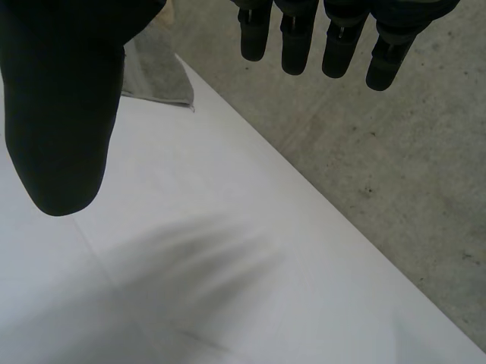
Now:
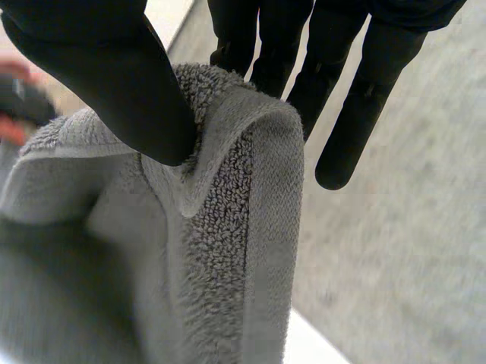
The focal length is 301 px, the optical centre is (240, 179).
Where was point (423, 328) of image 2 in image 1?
[462, 221]
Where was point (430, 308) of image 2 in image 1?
[474, 202]
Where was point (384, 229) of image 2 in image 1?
[440, 123]
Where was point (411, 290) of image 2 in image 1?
[458, 184]
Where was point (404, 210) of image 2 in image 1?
[467, 102]
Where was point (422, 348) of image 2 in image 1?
[457, 239]
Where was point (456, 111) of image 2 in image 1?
out of view
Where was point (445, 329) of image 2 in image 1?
out of view
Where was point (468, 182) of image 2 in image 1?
out of view
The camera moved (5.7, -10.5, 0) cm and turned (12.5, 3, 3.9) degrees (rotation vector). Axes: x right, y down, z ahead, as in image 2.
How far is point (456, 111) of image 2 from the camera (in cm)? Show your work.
In image 1: out of view, so can't triangulate
Depth by eye ≈ 54.8 cm
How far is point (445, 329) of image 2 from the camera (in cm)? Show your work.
In image 1: out of view, so can't triangulate
Depth by eye ≈ 53.2 cm
